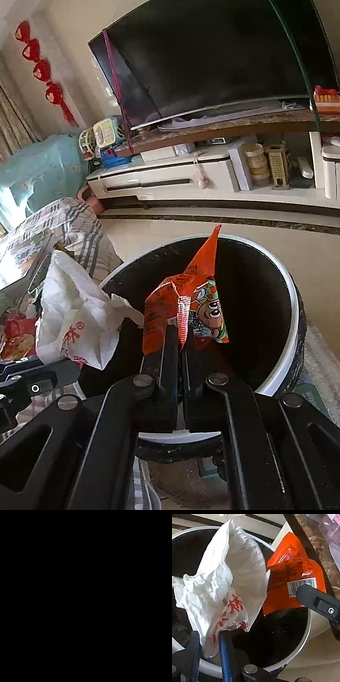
Q1. Work out how far pixel (332,579) is from the camera's viewpoint. I need it in mm. Answer in a sentence.
A1. Pixel (332,579) lies at roughly 438 millimeters from the camera.

Q2. How far is the crumpled white paper bag at pixel (225,582) from pixel (192,519) in mm? Answer in a sentence.
A2. The crumpled white paper bag at pixel (225,582) and pixel (192,519) are 1061 millimeters apart.

Q3. Check whether the distance from the camera to the crumpled white paper bag at pixel (225,582) exceeds 55 millimeters. Write 1 for yes and 0 for no.
A3. 1

Q4. checking depth order, pixel (236,654) or pixel (247,522) nearer the camera? Answer in a sentence.
A4. Out of pixel (236,654) and pixel (247,522), closest to the camera is pixel (236,654).

Q5. What's the camera depth reading for pixel (261,514) in mm? Answer in a sentence.
A5. The depth at pixel (261,514) is 984 millimeters.

Q6. Out of pixel (192,519) and pixel (308,602), which one is the farther away? Answer in a sentence.
A6. Seen from the camera, of pixel (192,519) and pixel (308,602) the further one is pixel (192,519).

